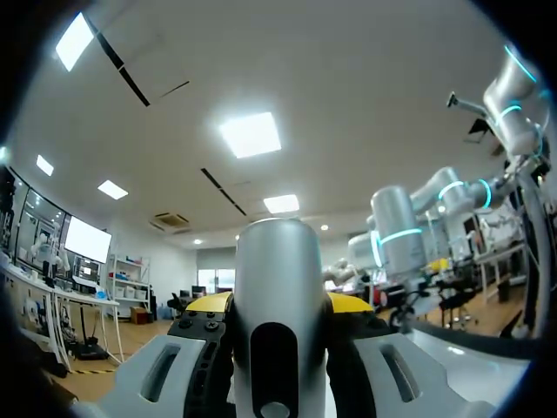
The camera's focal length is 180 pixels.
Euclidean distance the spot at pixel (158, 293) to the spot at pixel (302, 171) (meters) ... 4.84
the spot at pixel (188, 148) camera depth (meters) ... 2.01
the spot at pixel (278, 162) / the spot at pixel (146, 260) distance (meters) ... 4.30
